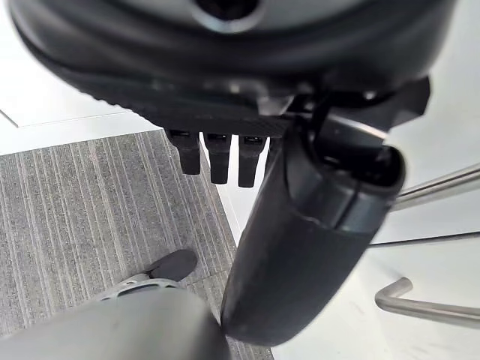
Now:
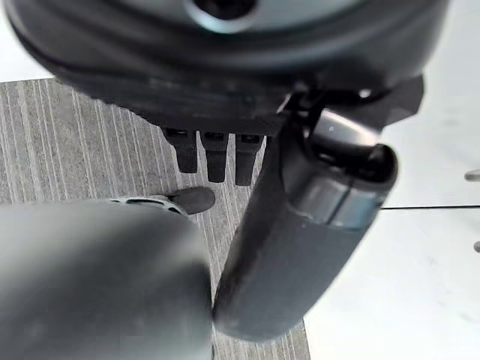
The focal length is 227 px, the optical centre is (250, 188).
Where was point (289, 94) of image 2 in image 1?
on the gripper
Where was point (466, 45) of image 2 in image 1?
hidden
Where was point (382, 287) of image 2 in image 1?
[326, 345]
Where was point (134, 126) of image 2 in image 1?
[64, 196]
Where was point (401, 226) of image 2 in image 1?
hidden
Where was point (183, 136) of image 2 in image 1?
on the gripper
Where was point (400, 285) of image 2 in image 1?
[338, 342]
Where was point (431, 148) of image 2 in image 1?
hidden
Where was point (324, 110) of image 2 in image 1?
moved
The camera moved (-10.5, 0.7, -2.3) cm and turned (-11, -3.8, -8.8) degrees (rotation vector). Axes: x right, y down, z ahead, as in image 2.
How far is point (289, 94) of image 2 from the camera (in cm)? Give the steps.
Same point in image 1: it moves with the camera, so can't triangulate
Estimated depth ≈ 4.8 cm
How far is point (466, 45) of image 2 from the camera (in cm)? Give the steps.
Same point in image 1: hidden, so can't triangulate
Estimated depth ≈ 17.1 cm
